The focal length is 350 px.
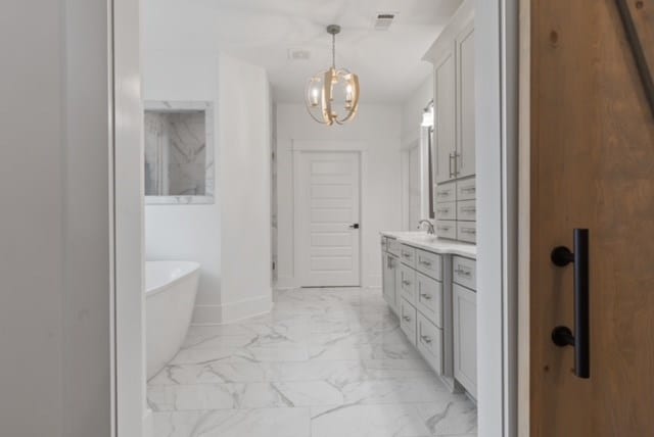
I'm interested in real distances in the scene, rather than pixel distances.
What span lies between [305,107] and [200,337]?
3.43 m

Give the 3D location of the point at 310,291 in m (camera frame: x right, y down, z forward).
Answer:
(-0.24, 1.05, 4.95)

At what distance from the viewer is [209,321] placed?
3.50 metres

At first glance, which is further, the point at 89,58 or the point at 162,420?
the point at 162,420

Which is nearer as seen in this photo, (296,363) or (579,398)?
(579,398)

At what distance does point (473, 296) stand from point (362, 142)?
3734mm

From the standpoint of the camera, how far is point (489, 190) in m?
0.89

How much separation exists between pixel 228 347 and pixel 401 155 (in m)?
3.60

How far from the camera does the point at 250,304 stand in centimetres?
377

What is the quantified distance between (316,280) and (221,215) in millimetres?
2099

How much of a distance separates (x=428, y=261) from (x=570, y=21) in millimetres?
1661

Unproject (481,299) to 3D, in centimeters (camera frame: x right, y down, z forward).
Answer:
(42, 22, 93)

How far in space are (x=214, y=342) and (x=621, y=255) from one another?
2945mm

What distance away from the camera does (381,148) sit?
5.19m

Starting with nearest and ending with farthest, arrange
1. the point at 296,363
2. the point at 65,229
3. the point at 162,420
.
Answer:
the point at 65,229 → the point at 162,420 → the point at 296,363

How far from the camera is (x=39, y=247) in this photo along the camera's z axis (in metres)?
0.73

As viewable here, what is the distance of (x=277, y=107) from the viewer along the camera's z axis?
506cm

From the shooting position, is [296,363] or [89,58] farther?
[296,363]

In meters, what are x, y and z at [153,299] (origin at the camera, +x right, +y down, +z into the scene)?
(-1.15, 0.54, 2.30)

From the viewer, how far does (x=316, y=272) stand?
205 inches

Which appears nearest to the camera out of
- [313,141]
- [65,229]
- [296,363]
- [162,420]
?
[65,229]

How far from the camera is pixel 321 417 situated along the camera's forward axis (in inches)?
72.7

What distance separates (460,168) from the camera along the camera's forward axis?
2.41m
